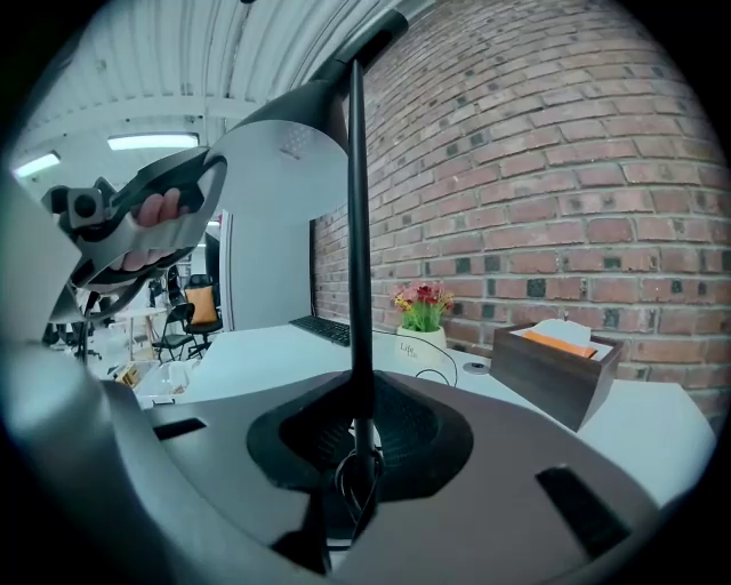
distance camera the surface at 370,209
70.3 cm
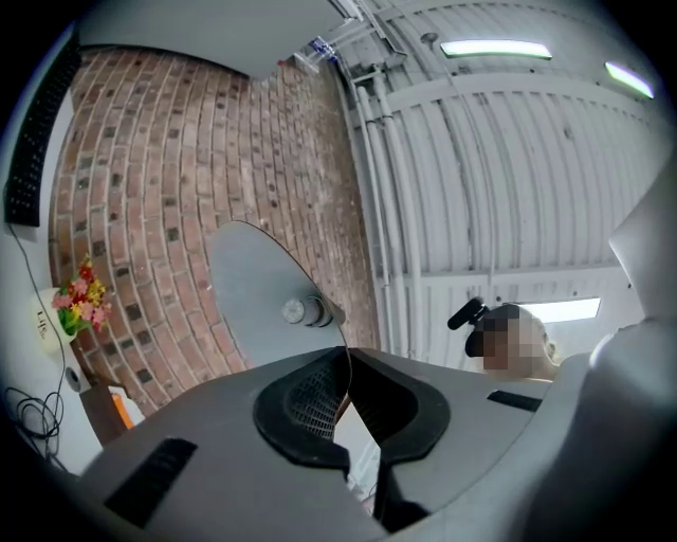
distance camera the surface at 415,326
143.4 cm
